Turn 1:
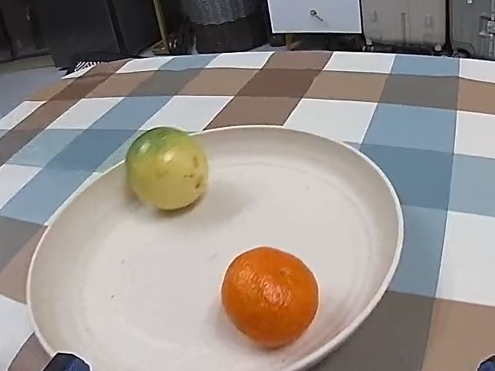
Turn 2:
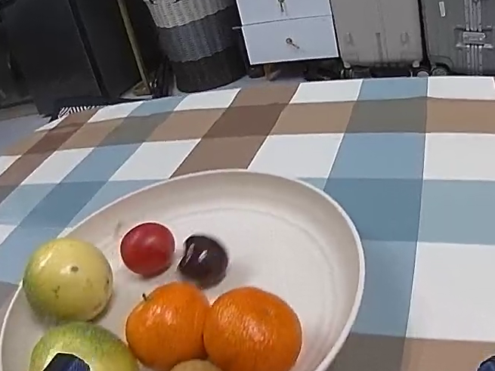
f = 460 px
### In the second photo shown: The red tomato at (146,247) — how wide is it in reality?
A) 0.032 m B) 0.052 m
A) 0.032 m

